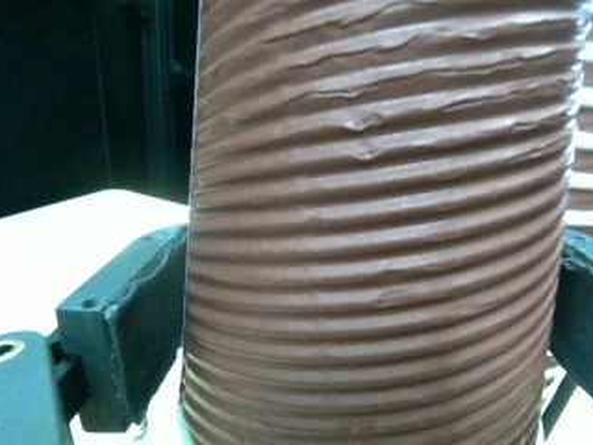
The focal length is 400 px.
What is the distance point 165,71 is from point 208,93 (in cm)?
153.1

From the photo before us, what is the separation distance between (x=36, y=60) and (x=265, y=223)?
4.490ft

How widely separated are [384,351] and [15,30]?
4.474 feet

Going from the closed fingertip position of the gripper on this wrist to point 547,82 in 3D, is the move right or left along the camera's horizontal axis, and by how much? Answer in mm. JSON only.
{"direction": "right", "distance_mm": 18}

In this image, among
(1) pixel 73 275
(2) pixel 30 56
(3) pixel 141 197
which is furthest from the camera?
(2) pixel 30 56

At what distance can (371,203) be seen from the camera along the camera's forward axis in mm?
53

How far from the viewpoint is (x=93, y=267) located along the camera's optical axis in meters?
0.432

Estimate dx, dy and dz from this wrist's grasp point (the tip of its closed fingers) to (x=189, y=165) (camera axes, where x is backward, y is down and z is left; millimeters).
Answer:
(-1511, -230, 433)

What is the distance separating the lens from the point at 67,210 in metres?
0.581

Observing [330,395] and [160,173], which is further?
[160,173]

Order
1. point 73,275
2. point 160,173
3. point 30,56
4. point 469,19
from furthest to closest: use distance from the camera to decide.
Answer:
point 160,173, point 30,56, point 73,275, point 469,19

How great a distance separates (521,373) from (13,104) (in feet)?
4.462

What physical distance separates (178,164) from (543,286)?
1.628m

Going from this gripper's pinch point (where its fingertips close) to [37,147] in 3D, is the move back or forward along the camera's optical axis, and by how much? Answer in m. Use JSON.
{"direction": "forward", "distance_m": 1.083}

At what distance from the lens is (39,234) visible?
502 millimetres

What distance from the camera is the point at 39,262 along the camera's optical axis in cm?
43.7

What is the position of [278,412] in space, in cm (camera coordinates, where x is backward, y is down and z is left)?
(-6.0, 2.8, 0.3)

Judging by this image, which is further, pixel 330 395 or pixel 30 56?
pixel 30 56

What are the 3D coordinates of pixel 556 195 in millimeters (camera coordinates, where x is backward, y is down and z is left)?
(-60, -4, -41)

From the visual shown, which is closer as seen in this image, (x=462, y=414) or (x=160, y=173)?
(x=462, y=414)

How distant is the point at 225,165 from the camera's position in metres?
0.062

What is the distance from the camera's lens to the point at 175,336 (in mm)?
86

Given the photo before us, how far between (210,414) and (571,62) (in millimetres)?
79

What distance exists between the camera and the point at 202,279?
6.7 centimetres

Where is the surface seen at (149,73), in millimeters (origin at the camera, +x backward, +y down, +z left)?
(-1430, -518, 507)

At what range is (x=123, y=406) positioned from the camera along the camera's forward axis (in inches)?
2.79

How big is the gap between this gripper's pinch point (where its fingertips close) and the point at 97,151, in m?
1.436
